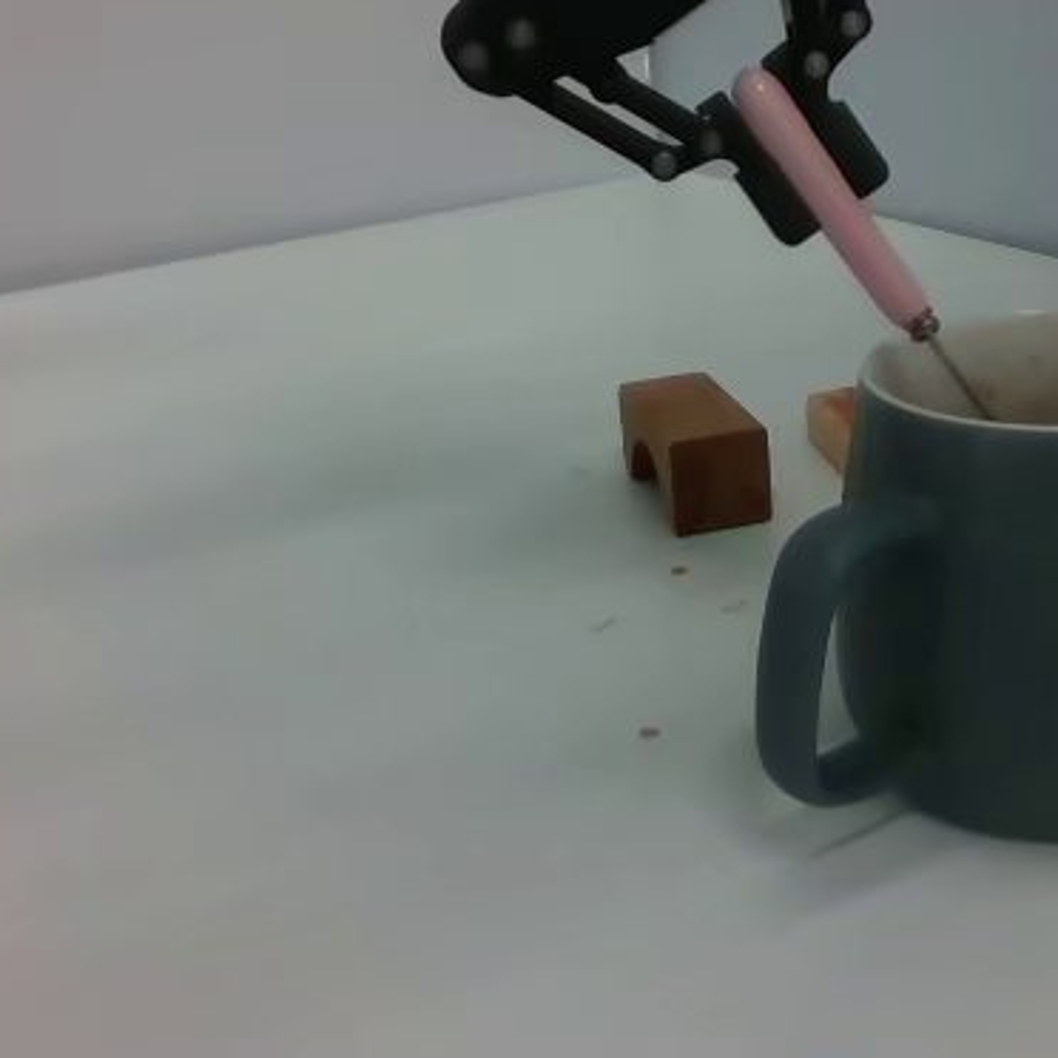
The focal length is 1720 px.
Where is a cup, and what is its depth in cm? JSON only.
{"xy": [1056, 581], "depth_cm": 32.0}
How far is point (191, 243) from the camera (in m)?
0.90
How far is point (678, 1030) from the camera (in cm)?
30.1
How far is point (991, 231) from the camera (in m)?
0.80
